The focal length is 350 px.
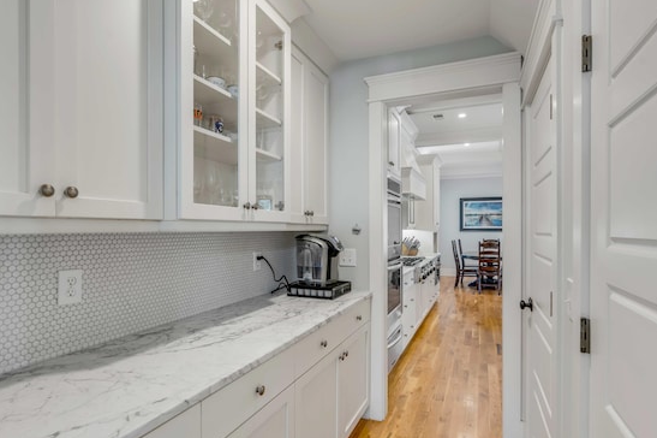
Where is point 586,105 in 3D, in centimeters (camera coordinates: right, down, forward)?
(73, -32, 98)

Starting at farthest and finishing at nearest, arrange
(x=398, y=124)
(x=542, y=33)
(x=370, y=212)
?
(x=398, y=124) > (x=370, y=212) > (x=542, y=33)

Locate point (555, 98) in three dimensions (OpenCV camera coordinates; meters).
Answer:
(0.86, -0.45, 1.31)

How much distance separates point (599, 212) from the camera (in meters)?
0.88

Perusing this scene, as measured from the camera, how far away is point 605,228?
2.77ft

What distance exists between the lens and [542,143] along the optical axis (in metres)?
1.65

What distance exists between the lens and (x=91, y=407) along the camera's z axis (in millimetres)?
849

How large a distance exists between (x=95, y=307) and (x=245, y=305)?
77cm

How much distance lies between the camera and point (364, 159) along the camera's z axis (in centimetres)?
249

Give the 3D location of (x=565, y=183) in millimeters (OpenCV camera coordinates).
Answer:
(805, -120, 1169)

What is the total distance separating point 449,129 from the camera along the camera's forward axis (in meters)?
4.87

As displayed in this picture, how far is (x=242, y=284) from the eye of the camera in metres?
2.03

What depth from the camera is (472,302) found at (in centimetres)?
614

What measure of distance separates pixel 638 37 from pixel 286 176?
4.87 feet

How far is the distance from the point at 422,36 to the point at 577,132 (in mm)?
1542

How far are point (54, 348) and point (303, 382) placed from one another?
2.95 ft

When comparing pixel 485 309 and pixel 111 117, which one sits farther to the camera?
pixel 485 309

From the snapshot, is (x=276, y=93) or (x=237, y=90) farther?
(x=276, y=93)

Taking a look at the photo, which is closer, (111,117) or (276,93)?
(111,117)

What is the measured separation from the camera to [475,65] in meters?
2.20

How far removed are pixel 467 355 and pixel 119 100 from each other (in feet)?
12.4

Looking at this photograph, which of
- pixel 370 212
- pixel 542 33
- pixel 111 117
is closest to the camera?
pixel 111 117

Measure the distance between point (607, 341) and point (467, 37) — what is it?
2.04 m
